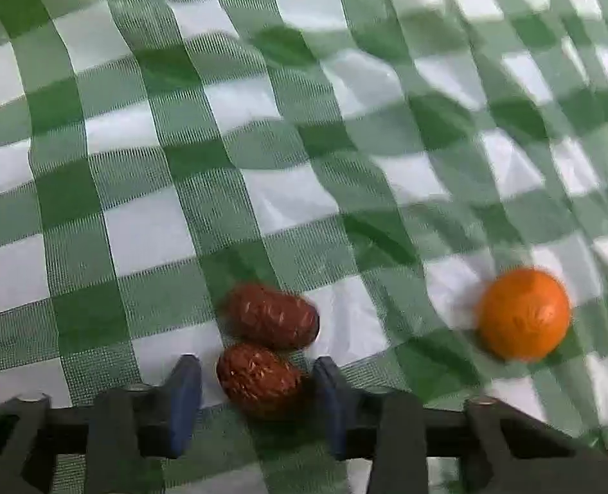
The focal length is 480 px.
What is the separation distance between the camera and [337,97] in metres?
0.218

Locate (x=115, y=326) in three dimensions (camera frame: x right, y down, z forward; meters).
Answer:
(-0.069, 0.029, 0.166)

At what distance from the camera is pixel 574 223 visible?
20.6cm

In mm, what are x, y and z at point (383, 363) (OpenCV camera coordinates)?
(29, 42, 169)

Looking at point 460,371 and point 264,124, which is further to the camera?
point 264,124

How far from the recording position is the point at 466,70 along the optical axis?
22.6 cm

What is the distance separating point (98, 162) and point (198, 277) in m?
0.074

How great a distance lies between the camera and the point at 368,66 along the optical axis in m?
0.223

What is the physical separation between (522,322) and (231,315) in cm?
10.6

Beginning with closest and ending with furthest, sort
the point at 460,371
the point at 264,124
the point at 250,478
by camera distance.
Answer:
the point at 250,478, the point at 460,371, the point at 264,124

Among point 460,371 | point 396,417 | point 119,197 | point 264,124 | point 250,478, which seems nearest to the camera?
point 396,417

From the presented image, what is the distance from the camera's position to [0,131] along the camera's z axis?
0.198 m

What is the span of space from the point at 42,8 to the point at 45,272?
13.1 cm

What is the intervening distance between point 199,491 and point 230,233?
98mm

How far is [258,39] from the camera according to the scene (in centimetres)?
21.7

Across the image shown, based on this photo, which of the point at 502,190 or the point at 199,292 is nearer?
the point at 199,292

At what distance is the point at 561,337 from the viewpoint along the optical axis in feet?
0.520

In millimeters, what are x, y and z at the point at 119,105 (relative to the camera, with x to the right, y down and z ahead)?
(-87, -68, 209)

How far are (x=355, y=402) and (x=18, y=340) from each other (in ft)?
0.427

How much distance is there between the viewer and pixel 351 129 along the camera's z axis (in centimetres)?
21.3

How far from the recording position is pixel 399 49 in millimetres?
227

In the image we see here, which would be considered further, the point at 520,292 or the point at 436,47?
the point at 436,47

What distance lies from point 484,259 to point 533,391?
5.8 centimetres
